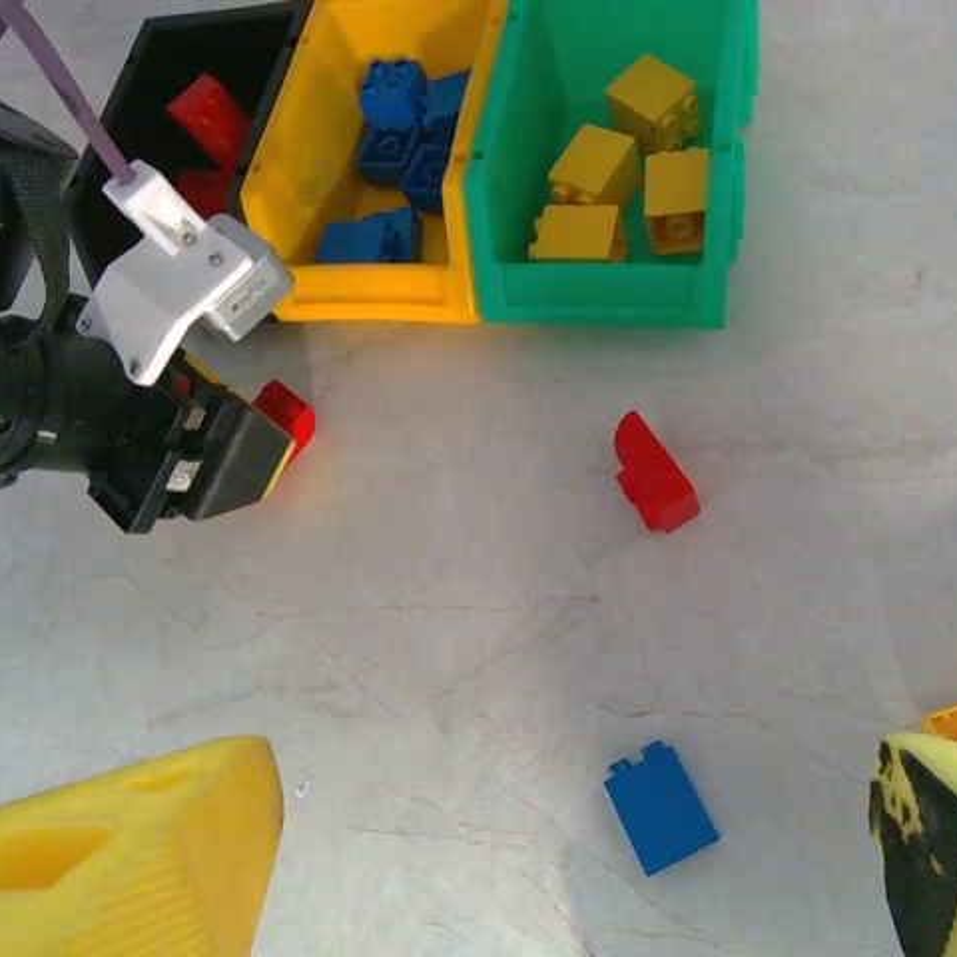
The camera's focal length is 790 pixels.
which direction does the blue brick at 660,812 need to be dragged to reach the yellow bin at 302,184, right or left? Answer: left
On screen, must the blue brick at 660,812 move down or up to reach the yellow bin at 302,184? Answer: up
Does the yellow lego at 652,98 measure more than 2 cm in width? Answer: yes
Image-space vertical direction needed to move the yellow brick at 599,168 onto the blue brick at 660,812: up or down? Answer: down
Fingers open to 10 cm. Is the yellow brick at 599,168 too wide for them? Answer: no
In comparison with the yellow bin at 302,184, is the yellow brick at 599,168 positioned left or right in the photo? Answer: right
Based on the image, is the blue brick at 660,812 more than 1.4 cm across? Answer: yes
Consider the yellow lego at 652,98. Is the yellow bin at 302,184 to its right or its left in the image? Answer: left
